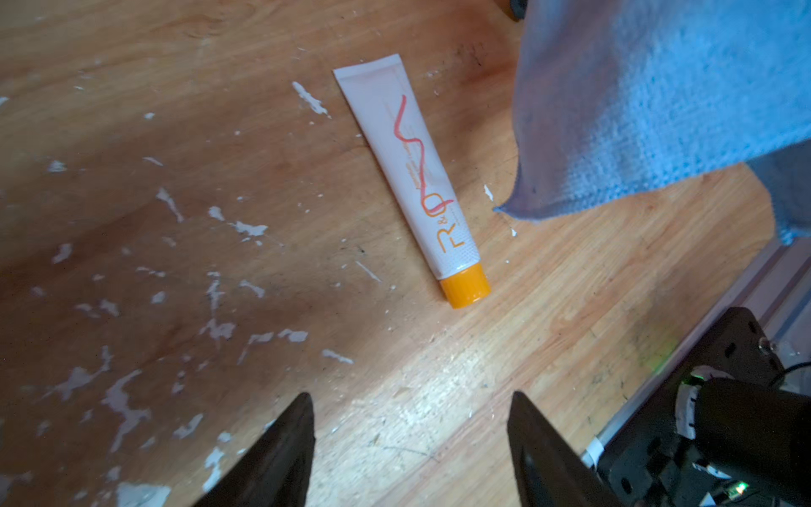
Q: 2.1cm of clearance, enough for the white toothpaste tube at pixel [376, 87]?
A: no
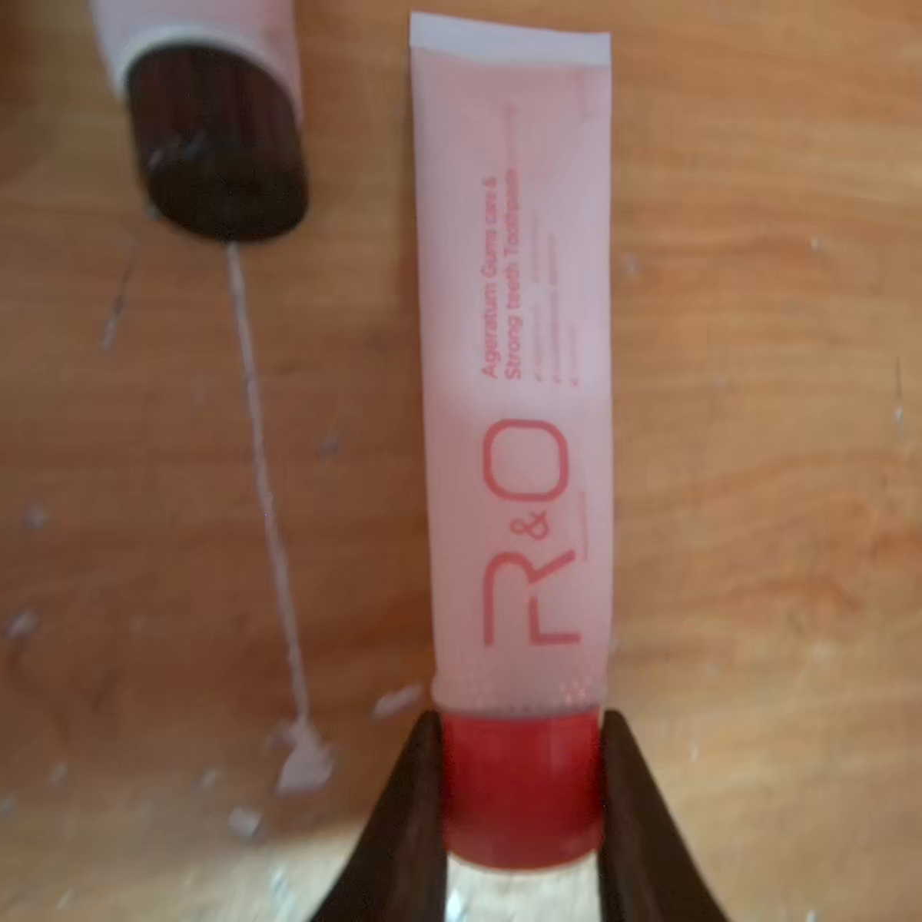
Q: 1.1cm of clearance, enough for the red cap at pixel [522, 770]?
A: no
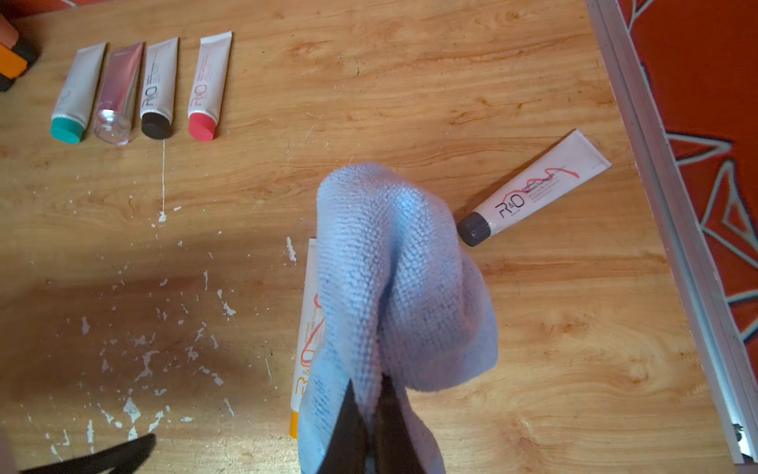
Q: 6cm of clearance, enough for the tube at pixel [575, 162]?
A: yes
